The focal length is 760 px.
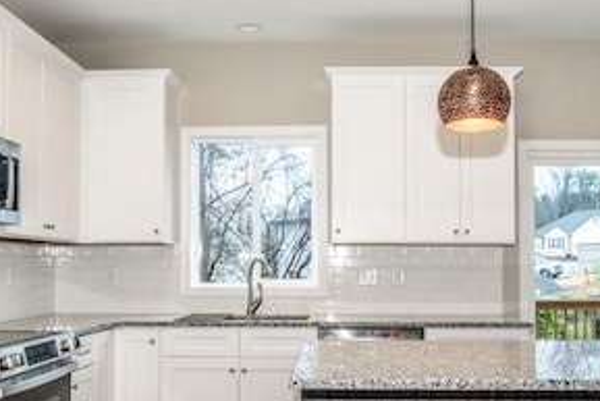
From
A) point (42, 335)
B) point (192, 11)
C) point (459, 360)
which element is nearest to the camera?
point (459, 360)

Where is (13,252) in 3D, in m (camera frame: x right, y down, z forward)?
(-1.66, 0.30, 4.30)

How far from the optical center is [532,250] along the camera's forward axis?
16.4 feet

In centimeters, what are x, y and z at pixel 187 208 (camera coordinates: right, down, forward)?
(-74, 6, 496)

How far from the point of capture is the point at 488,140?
183 inches

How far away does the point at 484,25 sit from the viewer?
483 centimetres

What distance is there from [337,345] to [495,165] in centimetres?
207

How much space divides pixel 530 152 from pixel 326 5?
5.55 ft

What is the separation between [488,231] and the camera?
4.62 m

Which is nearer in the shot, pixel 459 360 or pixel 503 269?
pixel 459 360

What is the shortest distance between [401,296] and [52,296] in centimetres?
228

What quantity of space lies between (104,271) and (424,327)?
2.11 m

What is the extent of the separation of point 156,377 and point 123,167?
1.30m

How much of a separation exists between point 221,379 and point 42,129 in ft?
5.49

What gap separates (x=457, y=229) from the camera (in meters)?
4.61

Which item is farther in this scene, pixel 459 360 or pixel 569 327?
pixel 569 327

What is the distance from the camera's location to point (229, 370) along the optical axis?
4.22m

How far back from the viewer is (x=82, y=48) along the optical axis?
5069 mm

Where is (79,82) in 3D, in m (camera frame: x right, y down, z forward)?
(-1.33, -0.70, 4.62)

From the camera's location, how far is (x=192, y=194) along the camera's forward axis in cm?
499

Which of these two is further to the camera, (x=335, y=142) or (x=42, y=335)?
(x=335, y=142)

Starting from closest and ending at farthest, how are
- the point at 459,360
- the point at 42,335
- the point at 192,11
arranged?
the point at 459,360
the point at 42,335
the point at 192,11

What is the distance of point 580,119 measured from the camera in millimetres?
5106
